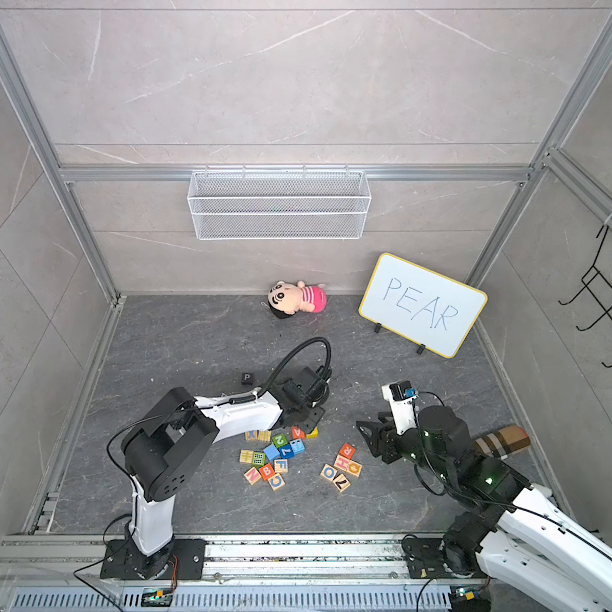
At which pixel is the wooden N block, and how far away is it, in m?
(253, 475), 0.849 m
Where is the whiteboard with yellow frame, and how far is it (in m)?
(437, 311), 1.025 m
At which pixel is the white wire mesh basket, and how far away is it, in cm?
(327, 210), 95.5 cm
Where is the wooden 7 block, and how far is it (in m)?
(341, 482), 0.837 m
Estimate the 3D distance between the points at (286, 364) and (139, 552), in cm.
40.4
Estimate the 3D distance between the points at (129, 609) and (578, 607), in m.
0.740
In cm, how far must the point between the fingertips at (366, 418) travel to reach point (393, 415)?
10.3
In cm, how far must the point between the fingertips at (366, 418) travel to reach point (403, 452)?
12.0
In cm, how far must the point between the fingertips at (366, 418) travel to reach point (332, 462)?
16.7
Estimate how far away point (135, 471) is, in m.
0.508
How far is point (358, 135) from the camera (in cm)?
87.8
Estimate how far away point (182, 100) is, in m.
0.814
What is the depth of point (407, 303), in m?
1.067
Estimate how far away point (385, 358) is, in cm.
107.5
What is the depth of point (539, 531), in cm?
49.4
